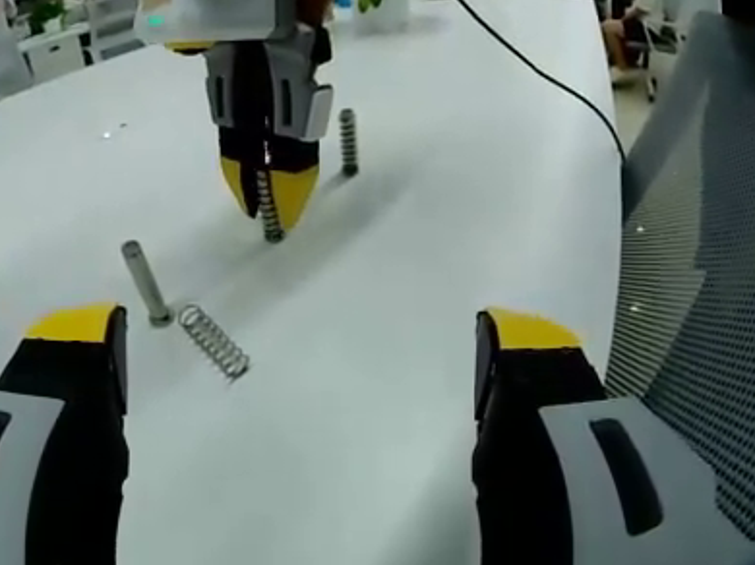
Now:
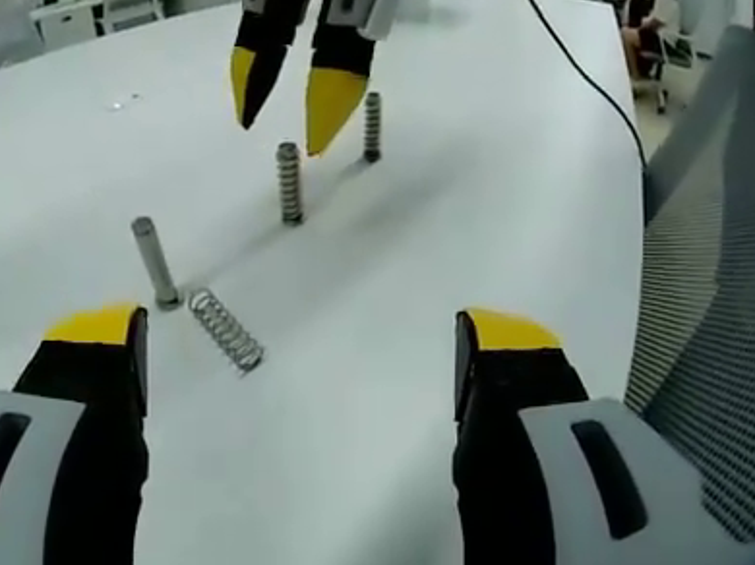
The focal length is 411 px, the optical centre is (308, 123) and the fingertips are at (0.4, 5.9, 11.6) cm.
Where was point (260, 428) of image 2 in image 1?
[248, 431]
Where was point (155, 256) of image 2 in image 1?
[145, 276]
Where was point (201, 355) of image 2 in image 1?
[191, 366]
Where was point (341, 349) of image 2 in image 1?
[324, 355]
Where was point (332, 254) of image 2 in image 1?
[315, 266]
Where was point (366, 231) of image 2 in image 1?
[349, 241]
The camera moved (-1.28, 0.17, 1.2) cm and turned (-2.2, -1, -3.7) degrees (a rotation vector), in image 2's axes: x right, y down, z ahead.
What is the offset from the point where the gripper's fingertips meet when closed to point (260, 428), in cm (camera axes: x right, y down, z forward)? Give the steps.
In image 1: (248, 431)
Lens distortion: too large to triangulate
Depth ≈ 13.9 cm
Right of the camera ≈ -2.0 cm
Down from the camera ≈ 13.0 cm
Offset = (right, down, depth) - fingertips = (-2.0, 13.0, 13.9) - (0.4, 5.9, 11.6) = (-2.4, 7.1, 2.3) cm
Between the fingers? no
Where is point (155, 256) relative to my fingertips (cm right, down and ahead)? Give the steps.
In image 1: (145, 276)
Lens distortion: too large to triangulate
Depth ≈ 19.0 cm
Right of the camera ≈ -7.7 cm
Down from the camera ≈ 6.7 cm
Offset = (right, down, depth) - fingertips = (-7.7, 6.7, 19.0) - (0.4, 5.9, 11.6) = (-8.1, 0.8, 7.4) cm
Between the fingers? no
